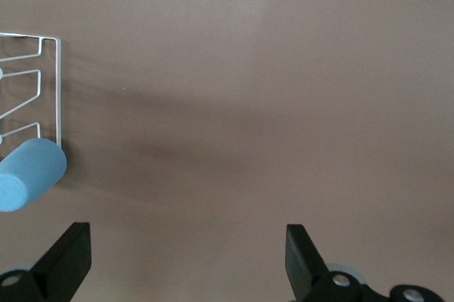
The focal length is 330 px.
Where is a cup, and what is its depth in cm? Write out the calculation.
Pixel: (25, 174)
Edge pixels: (7, 155), (40, 195)
Apparent size = √((40 − 7)² + (195 − 155)²) = 52 px
Actual size ≈ 7.2 cm
Depth = focal length × actual size ÷ apparent size = 330 × 7.2 ÷ 52 = 45.7 cm
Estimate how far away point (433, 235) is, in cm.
60.4
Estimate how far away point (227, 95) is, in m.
0.540
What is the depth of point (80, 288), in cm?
61.1
